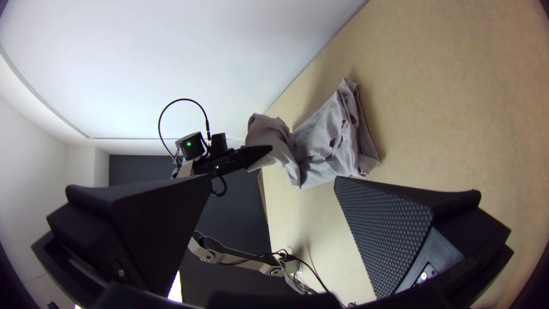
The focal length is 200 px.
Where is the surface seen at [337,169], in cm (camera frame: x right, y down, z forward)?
(14.6, 8.9, 42.7)

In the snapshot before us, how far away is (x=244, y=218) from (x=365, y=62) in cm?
179.5

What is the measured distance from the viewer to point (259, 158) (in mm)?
489

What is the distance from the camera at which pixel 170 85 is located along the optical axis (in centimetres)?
63.6

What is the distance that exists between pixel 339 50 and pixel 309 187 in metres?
0.410

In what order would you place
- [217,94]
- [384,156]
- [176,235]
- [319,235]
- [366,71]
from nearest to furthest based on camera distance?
1. [176,235]
2. [384,156]
3. [366,71]
4. [319,235]
5. [217,94]

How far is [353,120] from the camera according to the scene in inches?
15.24

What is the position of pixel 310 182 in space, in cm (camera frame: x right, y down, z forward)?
(10.9, 15.5, 56.2)

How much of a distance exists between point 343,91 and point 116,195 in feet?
1.424

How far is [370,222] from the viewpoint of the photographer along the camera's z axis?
0.069 metres

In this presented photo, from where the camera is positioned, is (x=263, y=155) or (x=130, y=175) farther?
(x=130, y=175)

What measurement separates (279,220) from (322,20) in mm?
770

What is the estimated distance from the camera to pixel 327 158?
0.470m

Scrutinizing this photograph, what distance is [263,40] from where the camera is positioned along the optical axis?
19.85 inches

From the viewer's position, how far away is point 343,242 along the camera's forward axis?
0.420m

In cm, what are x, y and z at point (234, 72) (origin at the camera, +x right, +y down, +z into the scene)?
(-13.2, -19.4, 63.6)

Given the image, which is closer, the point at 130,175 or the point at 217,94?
the point at 217,94

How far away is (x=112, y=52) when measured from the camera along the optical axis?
396 mm

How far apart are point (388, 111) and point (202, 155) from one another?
43.7 centimetres

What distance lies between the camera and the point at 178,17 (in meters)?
0.369

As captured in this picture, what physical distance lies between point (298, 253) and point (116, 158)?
1802 millimetres

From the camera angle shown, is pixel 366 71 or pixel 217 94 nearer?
pixel 366 71

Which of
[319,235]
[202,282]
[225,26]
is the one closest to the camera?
[225,26]
